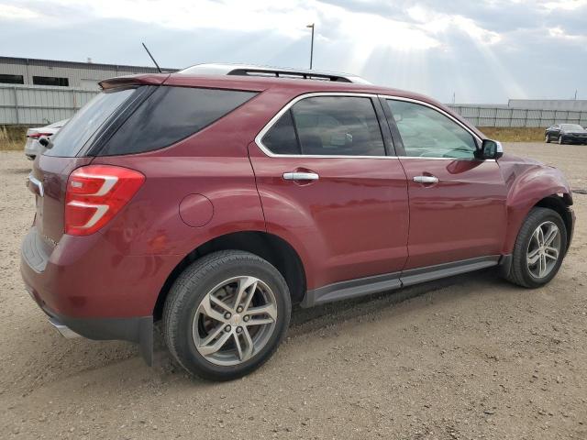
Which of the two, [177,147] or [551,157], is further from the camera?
[551,157]

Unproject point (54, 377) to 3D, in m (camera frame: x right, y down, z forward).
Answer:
(-1.40, 0.92, 2.93)

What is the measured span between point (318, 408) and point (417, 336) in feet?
3.73

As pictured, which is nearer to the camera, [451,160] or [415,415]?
[415,415]

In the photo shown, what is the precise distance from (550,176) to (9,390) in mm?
4371

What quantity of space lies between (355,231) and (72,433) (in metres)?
1.92

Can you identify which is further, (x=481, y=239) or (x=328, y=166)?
(x=481, y=239)

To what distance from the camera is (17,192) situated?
28.6 feet

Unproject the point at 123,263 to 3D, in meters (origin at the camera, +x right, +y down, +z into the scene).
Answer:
(-0.84, 0.22, 2.47)

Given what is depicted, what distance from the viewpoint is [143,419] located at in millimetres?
2547

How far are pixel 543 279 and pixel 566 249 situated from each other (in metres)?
0.42

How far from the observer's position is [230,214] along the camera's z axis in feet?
8.78

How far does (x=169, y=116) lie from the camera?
266 cm

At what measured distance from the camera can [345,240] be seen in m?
3.18

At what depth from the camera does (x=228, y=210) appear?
105 inches

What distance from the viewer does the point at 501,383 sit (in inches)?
115

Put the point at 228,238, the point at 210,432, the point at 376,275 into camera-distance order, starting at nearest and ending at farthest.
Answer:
the point at 210,432 → the point at 228,238 → the point at 376,275

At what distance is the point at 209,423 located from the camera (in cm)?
253

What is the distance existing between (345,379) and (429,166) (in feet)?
5.29

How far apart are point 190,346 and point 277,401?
560mm

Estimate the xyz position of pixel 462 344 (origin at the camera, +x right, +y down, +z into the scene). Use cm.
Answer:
(115, 84, 340)

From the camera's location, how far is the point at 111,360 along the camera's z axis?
3.13m

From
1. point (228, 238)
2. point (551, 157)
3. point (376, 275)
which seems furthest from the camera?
point (551, 157)
